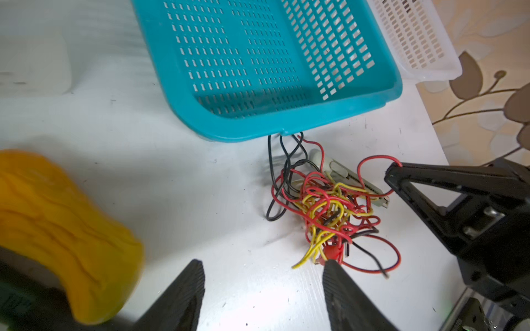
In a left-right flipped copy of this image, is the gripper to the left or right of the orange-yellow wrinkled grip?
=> left
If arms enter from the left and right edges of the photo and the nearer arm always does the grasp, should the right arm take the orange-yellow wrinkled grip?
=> no
